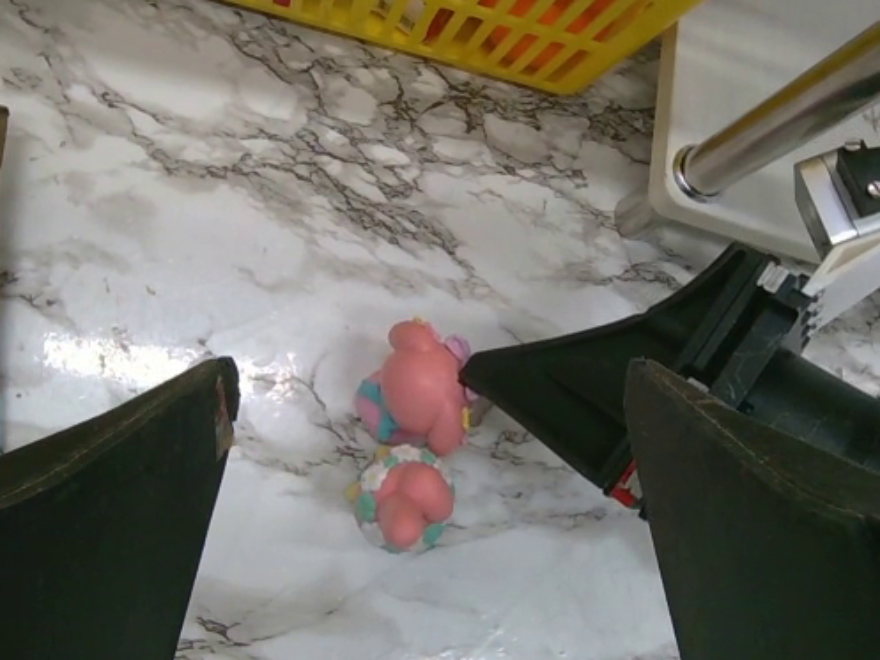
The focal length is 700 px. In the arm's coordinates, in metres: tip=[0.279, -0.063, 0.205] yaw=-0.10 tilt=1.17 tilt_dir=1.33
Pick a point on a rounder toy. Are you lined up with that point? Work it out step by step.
Rounder toy: at (402, 505)
Going straight down, the gripper lands at: (319, 439)
Offset right in the picture ≈ 0.025 m
Offset up in the picture ≈ -0.029 m
Picture right, in the arm's axes = (cos(yaw), sin(yaw)) = (cos(-0.10), sin(-0.10)) = (0.995, -0.100)
Picture up, in the arm's axes = (-sin(yaw), cos(yaw)) = (0.100, 0.995)
Move = offset right × picture right + offset up × picture up = 0.025 × (0.995, -0.100) + (-0.029) × (0.100, 0.995) = (0.022, -0.031) m
Goal = tip + move = (0.279, -0.063) + (0.022, -0.031) = (0.301, -0.094) m
Distance to move = √(0.022² + (-0.031)²) = 0.038 m
Lined up (within 0.02 m)? 0.038 ≥ 0.02, so no
